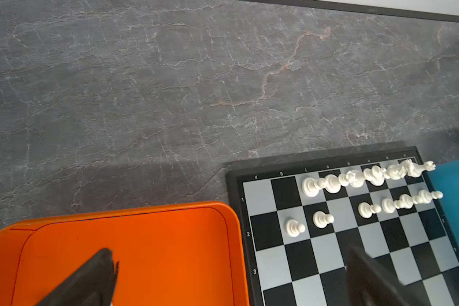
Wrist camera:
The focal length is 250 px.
**To close the sideways distance to the pawn seen at (323, 219), should the arm shift right or left as seen by the wrist camera?
1) right
2) left**
1)

**Would you need to subtract from the pawn seen at (323, 219)'s x-coordinate to reach the centre's x?
1) yes
2) no**
1)

